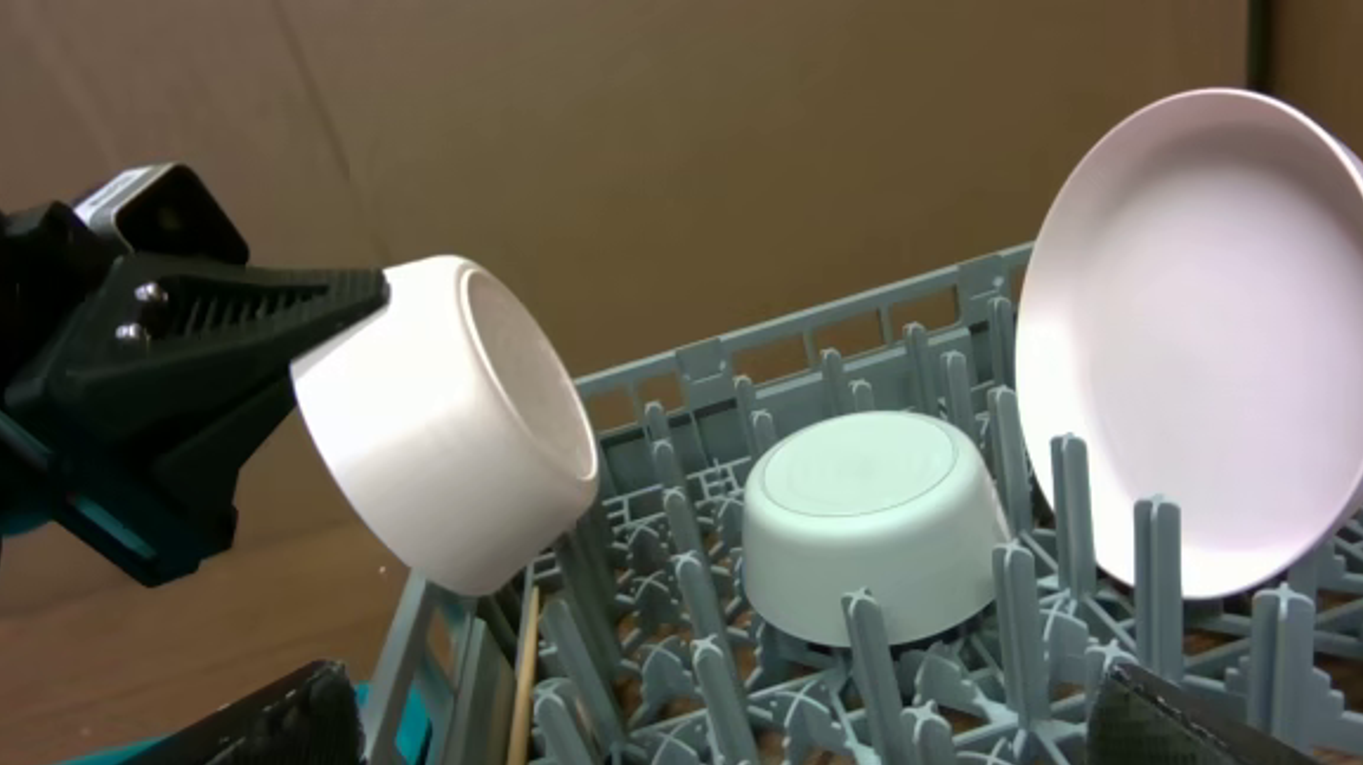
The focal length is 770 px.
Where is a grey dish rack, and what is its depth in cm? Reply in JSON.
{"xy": [672, 641], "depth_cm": 35.2}
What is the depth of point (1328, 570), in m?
0.308
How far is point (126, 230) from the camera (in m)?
0.237
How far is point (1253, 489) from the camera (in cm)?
26.9
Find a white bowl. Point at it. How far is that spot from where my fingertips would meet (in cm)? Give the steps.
Where the fingertips would meet: at (719, 703), depth ≈ 9.5 cm
White bowl: at (872, 506), depth ≈ 28.3 cm
Ahead = object depth − fingertip depth = 28.3 − 9.5 = 18.8 cm
Right of the fingertips ≈ 5.6 cm
Down from the fingertips ≈ -0.4 cm
Straight-line distance = √(ahead² + right² + down²) = √(18.8² + 5.6² + (-0.4)²) = 19.6 cm
